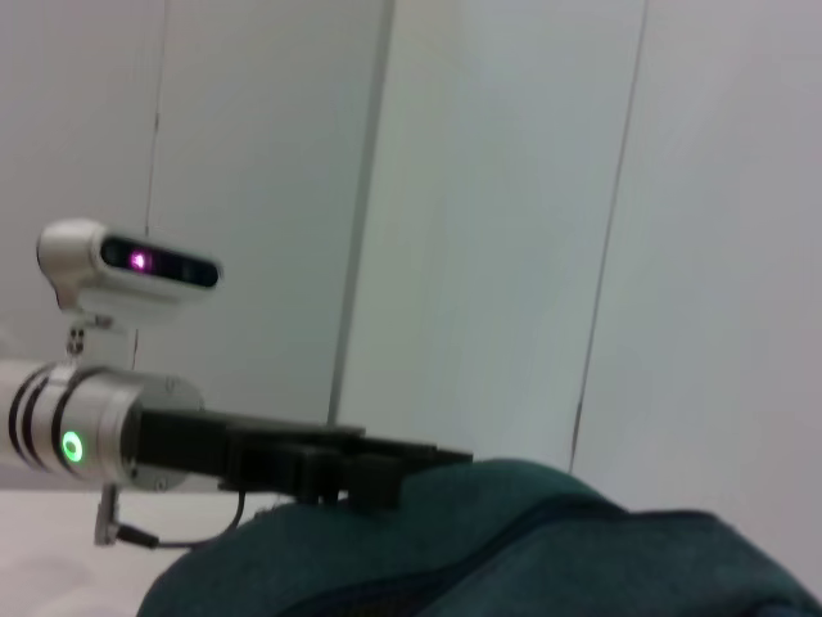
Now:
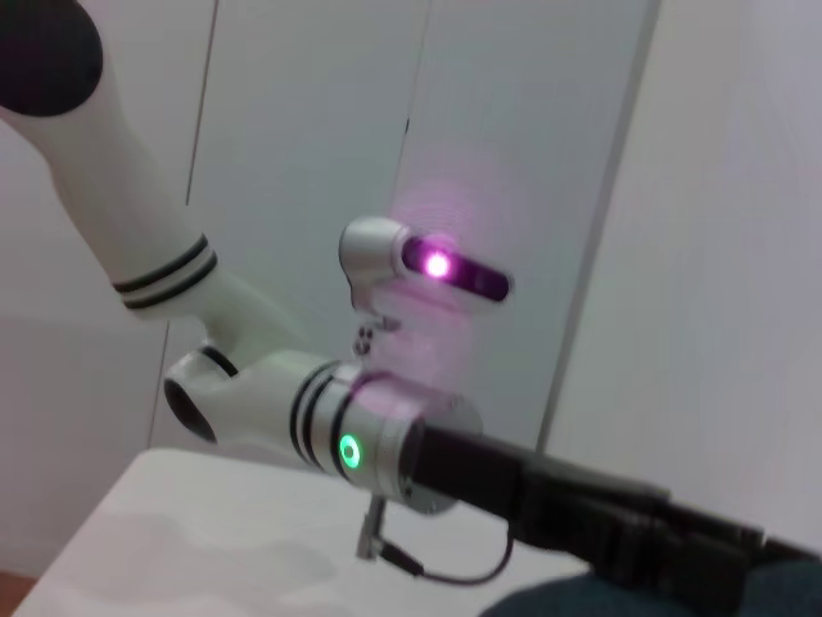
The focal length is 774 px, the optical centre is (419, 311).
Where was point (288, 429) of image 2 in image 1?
[9, 438]
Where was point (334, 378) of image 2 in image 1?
[49, 380]
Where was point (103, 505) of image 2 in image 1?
out of view
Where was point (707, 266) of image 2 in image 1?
[451, 238]
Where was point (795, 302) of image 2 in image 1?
[519, 264]
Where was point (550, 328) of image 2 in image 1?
[327, 310]
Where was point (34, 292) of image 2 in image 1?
out of view
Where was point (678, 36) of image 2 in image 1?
[410, 24]
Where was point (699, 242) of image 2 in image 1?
[443, 216]
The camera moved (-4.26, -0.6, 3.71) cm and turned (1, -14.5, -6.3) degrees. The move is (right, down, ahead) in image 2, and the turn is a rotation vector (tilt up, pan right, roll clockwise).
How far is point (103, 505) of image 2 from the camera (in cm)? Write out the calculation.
Match in image 1: out of view, so can't triangulate
Estimated depth ≈ 62.0 cm
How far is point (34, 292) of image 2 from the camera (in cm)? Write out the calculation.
Match in image 1: out of view, so can't triangulate
Estimated depth ≈ 151.2 cm
